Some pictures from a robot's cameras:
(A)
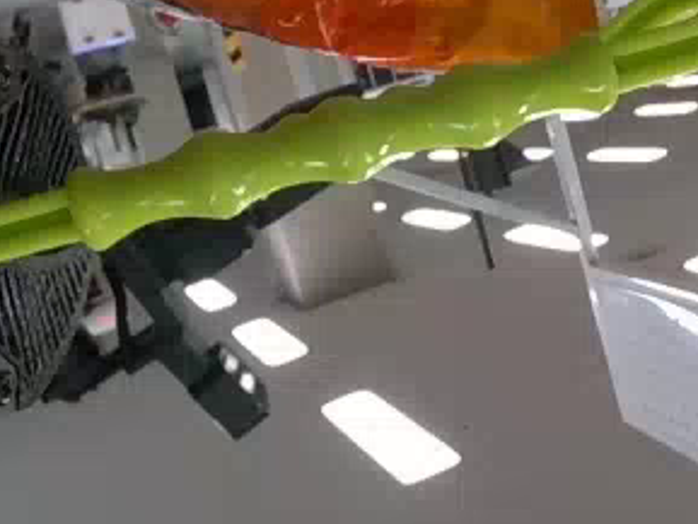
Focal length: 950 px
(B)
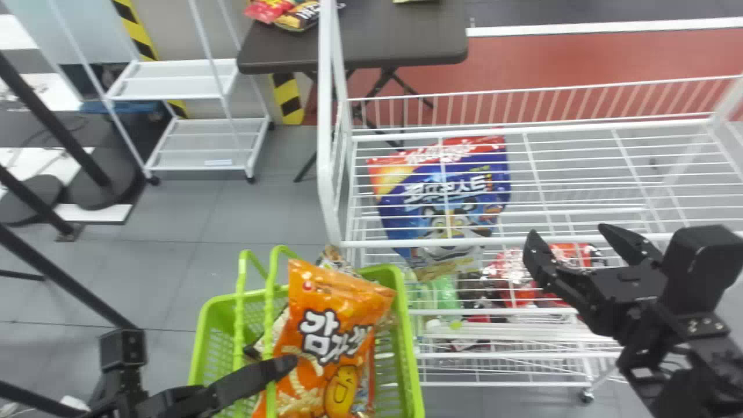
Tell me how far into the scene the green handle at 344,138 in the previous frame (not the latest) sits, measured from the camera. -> 0.146m
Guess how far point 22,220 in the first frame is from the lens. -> 0.146m
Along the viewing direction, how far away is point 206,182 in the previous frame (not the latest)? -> 0.145m
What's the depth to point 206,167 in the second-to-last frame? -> 0.146m
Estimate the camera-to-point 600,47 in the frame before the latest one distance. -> 0.144m
